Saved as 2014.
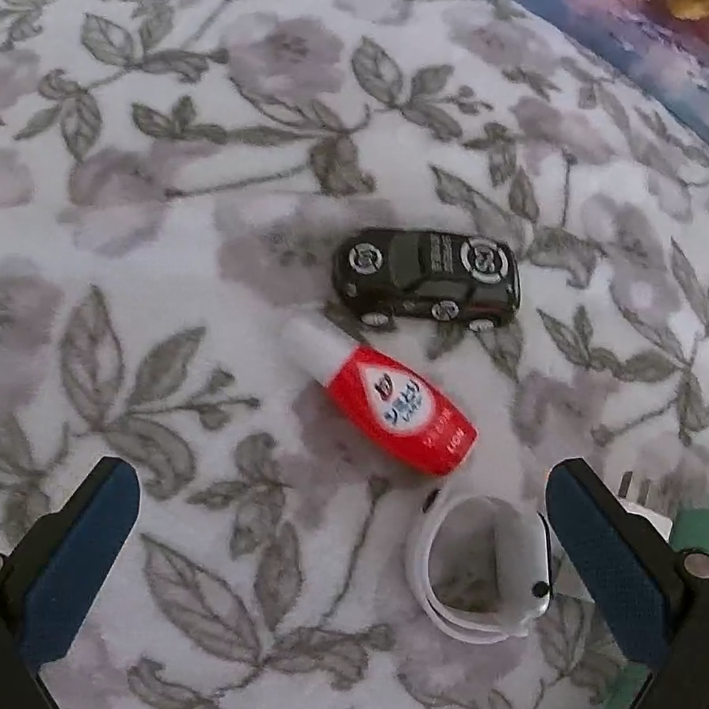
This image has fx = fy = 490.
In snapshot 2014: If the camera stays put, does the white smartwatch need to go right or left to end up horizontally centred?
Left
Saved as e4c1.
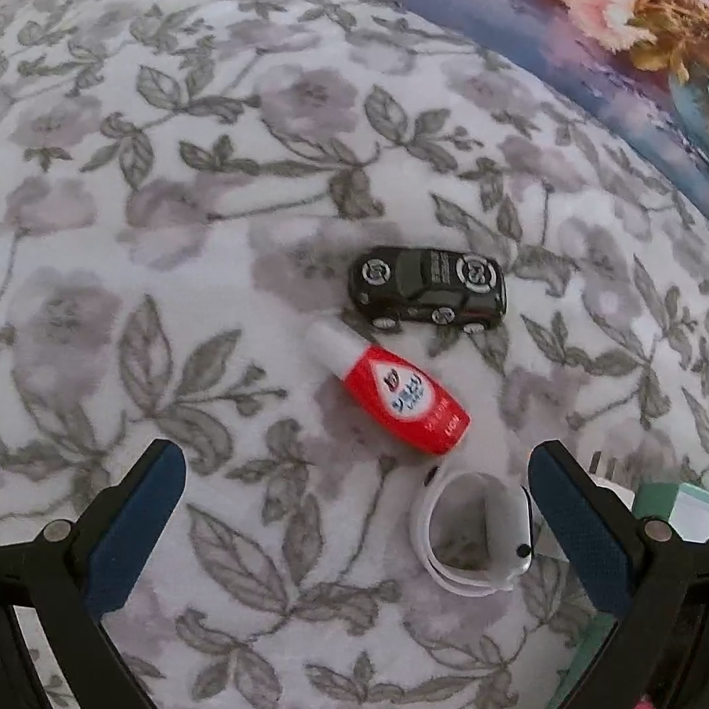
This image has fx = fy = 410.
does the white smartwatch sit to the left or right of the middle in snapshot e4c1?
Right
